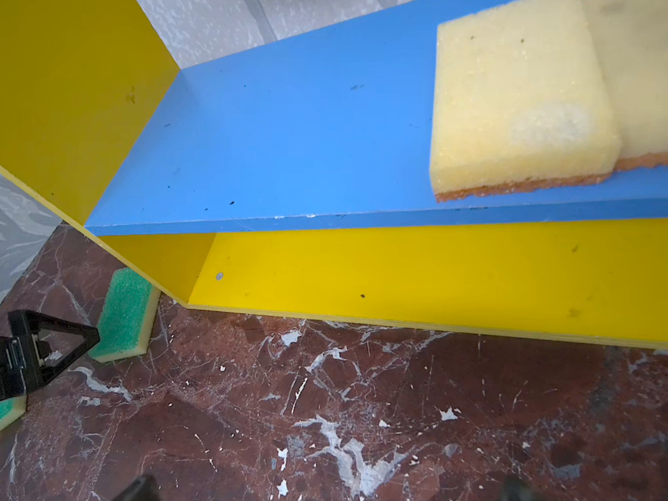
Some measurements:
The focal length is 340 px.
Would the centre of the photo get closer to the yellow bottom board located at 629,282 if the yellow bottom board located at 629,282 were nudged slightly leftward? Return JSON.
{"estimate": "yes"}
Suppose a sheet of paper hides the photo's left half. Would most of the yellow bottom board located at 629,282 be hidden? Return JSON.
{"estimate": "no"}
